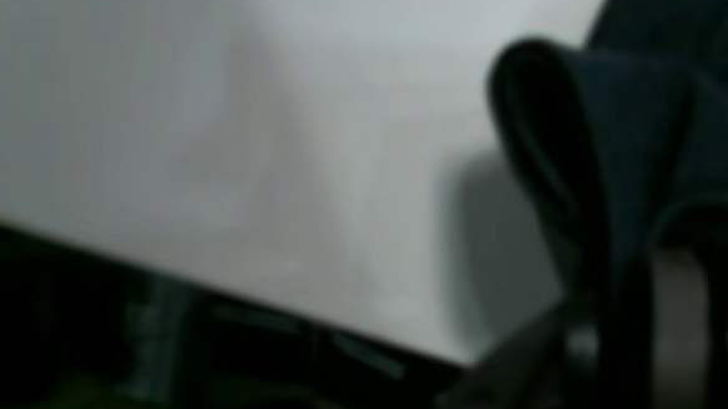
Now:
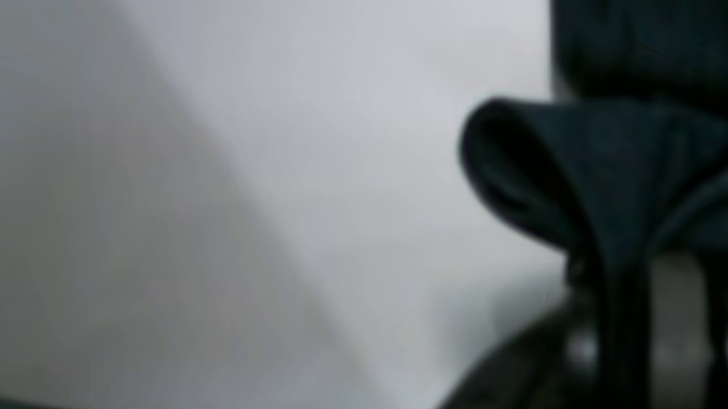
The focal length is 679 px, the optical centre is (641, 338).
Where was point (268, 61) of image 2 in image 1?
out of view
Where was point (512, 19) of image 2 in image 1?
out of view
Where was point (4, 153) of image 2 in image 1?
out of view
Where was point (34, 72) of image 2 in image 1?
out of view
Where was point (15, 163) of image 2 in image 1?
out of view
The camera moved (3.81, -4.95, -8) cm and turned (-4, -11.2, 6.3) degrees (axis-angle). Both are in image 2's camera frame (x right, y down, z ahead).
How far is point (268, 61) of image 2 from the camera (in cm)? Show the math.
Same point in image 1: out of view, so can't triangulate
Estimated depth ≈ 16.6 cm
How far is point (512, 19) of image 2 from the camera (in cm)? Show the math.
Same point in image 1: out of view, so can't triangulate
Estimated depth ≈ 15.7 cm
